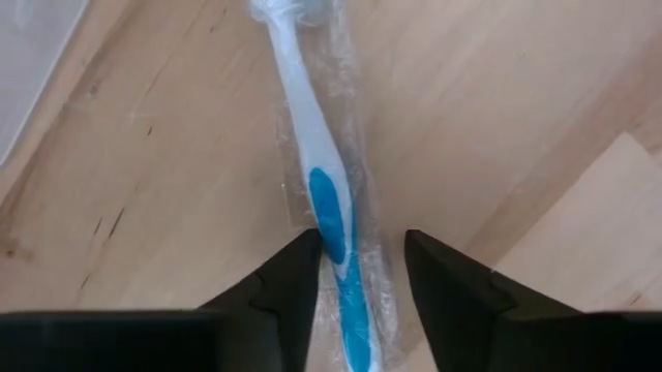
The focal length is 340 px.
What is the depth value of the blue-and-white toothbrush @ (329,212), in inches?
about 3.9 inches
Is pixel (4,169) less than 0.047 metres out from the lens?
no
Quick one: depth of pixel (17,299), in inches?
about 4.2 inches
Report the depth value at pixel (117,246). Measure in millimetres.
about 104 millimetres
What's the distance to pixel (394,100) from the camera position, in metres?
about 0.095 metres
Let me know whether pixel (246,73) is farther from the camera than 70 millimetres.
yes
